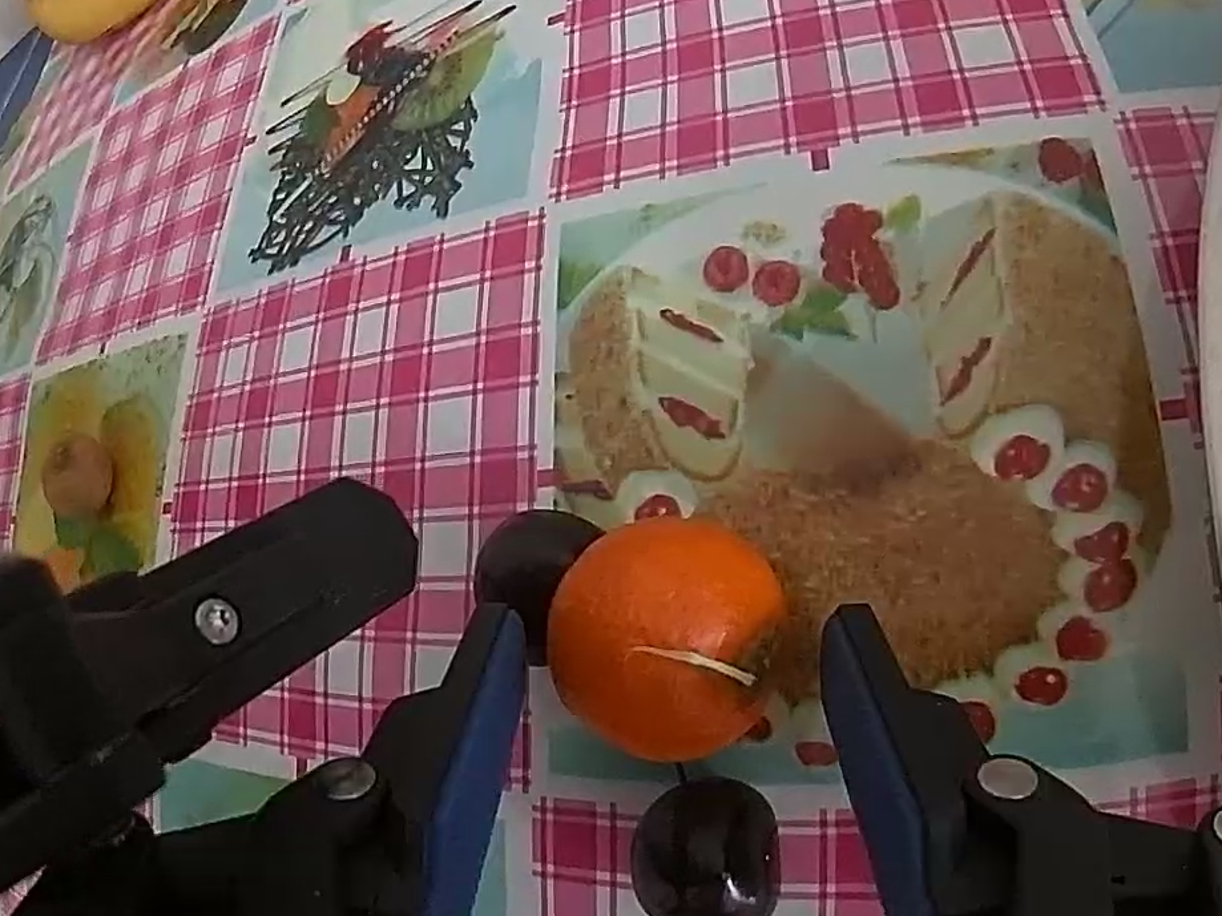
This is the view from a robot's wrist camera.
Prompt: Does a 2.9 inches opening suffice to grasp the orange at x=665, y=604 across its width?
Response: yep

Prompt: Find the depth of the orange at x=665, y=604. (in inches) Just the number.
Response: 4.5

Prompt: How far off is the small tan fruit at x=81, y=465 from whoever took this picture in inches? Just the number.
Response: 8.1

